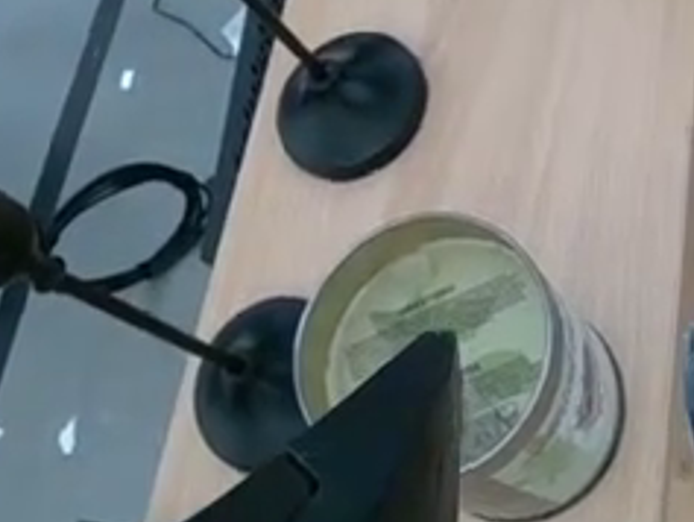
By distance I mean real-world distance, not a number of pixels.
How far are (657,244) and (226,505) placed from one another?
286 millimetres

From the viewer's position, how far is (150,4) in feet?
6.503

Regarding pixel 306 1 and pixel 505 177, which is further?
pixel 306 1

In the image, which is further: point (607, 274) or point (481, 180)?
point (481, 180)

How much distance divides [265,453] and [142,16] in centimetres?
175.9

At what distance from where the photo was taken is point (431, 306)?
0.286m

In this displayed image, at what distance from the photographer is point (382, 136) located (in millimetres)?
392

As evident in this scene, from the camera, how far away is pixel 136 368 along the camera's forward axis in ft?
5.382

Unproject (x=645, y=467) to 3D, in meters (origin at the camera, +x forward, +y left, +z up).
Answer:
(0.305, -0.098, -0.068)

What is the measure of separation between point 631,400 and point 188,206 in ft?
4.725

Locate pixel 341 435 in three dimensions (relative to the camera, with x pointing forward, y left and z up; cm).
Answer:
(8.0, 0.0, -1.4)

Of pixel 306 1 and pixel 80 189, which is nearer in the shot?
pixel 306 1

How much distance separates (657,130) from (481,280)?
4.49 inches

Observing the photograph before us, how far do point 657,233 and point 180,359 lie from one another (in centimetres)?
133.9

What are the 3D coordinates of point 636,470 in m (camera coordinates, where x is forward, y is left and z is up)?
(0.306, -0.095, -0.069)

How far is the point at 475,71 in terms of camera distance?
0.393 metres

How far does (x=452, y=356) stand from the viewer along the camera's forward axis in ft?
0.324

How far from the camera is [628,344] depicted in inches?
12.68

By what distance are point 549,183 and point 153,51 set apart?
1.676 metres

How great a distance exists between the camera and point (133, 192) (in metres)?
1.783

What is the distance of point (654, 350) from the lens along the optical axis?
0.317 metres

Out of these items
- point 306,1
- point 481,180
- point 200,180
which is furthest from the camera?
point 200,180

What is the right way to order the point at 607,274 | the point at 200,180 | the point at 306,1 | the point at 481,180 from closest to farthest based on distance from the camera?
the point at 607,274
the point at 481,180
the point at 306,1
the point at 200,180
